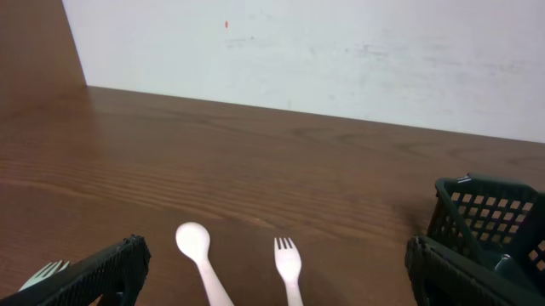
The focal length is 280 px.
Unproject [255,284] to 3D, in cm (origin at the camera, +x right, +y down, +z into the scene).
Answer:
(-1.8, 12.4, 26.1)

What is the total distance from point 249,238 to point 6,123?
0.50 metres

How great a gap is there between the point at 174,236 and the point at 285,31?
1.347 ft

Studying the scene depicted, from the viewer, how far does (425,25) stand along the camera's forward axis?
0.48 meters

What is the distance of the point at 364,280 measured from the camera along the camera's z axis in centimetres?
27.3

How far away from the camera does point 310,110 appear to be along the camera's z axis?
1.950 feet

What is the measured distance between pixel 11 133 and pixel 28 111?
0.09m

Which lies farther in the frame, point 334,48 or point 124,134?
point 334,48

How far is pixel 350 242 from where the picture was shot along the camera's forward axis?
1.026ft

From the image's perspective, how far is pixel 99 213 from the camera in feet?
1.05

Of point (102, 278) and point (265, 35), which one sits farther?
point (265, 35)

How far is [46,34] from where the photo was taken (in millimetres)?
546

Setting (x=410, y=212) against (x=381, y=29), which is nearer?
(x=410, y=212)

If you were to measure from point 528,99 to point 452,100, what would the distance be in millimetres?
134

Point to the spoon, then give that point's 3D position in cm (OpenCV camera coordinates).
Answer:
(200,255), at (-7.5, 10.3, 27.8)

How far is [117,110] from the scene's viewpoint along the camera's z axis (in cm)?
55.4

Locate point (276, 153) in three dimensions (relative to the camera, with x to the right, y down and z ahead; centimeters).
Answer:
(0.2, 0.0, 46.2)

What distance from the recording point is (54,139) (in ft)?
1.47
